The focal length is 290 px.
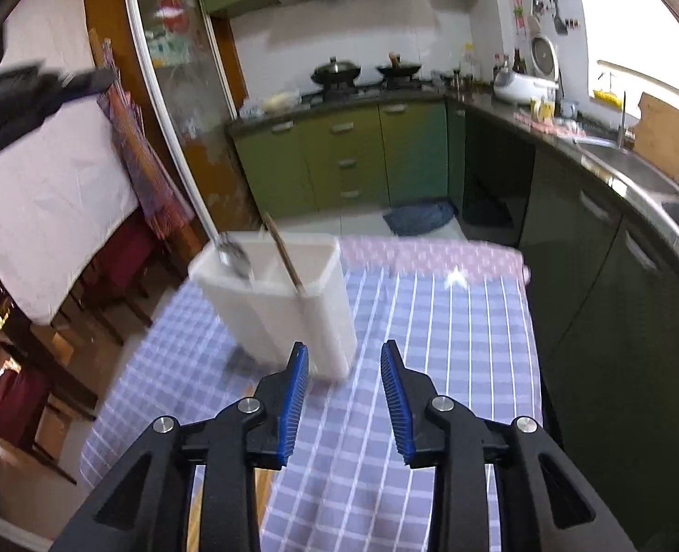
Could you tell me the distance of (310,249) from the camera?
0.839 ft

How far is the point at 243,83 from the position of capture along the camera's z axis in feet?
5.47

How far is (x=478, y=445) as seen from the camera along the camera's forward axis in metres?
0.06

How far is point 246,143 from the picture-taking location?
1.52 metres

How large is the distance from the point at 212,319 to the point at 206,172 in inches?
44.41

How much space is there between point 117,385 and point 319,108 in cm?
155.3

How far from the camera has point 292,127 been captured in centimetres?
146.8

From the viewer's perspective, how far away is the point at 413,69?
4.457 ft

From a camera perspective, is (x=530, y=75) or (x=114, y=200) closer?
(x=114, y=200)

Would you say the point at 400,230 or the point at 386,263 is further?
the point at 400,230

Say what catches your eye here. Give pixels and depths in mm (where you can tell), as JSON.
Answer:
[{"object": "brown stick", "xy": [285, 257]}, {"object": "white utensil holder", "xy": [278, 301], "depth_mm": 222}, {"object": "metal spoon", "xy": [234, 255], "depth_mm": 288}, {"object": "small table", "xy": [435, 348], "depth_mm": 323}]

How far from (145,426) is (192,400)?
0.314 ft

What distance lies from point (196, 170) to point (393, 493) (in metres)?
1.41

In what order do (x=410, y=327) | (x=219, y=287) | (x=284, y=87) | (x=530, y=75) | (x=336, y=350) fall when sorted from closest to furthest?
(x=219, y=287), (x=336, y=350), (x=410, y=327), (x=530, y=75), (x=284, y=87)

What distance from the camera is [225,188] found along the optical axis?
4.816ft

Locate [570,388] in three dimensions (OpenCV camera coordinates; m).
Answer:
(0.721, 0.347, 0.619)

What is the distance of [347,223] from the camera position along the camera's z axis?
6.214 feet

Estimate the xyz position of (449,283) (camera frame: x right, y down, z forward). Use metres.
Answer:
(0.160, 0.011, 0.394)
